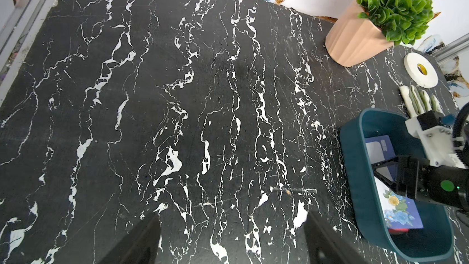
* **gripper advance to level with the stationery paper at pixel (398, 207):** 18.9cm
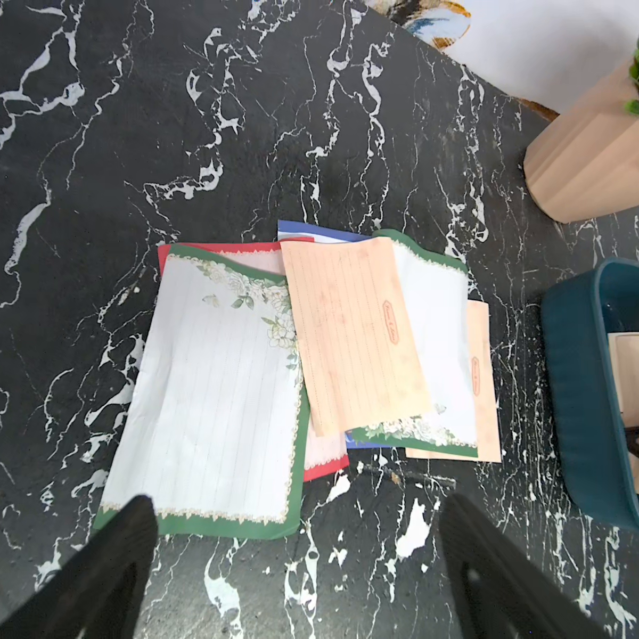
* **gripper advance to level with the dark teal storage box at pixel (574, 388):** 20.3cm
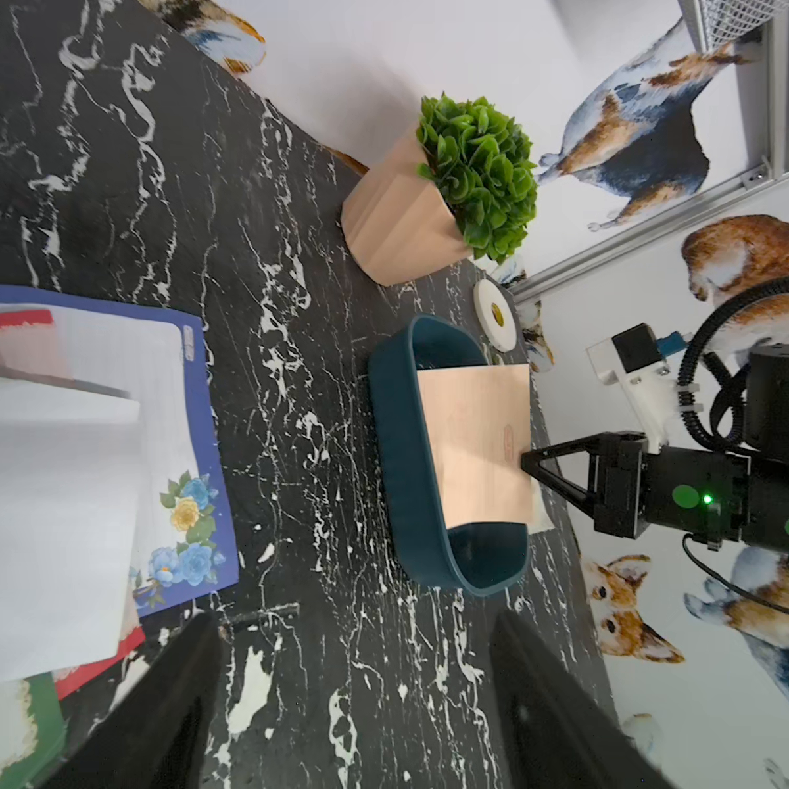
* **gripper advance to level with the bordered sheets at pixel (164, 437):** 15.7cm
